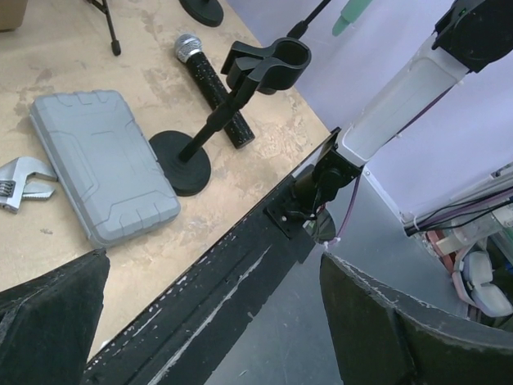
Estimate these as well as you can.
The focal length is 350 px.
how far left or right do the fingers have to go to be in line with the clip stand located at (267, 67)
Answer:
44 mm to the right
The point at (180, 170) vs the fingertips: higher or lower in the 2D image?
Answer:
higher
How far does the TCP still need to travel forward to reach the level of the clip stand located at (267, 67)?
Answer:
260 mm
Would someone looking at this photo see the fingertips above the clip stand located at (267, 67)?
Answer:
no
